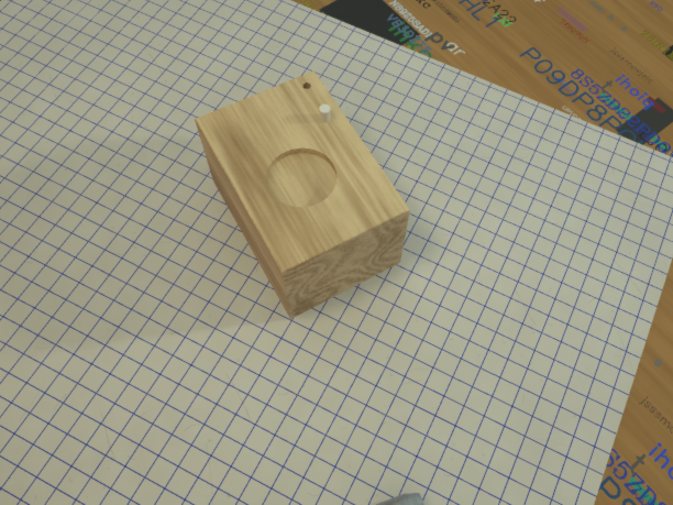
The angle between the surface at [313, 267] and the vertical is 0 degrees.
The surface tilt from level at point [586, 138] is 0 degrees.
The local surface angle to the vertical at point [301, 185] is 90 degrees.
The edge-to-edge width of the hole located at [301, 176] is 3 centimeters.
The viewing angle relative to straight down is 26 degrees.
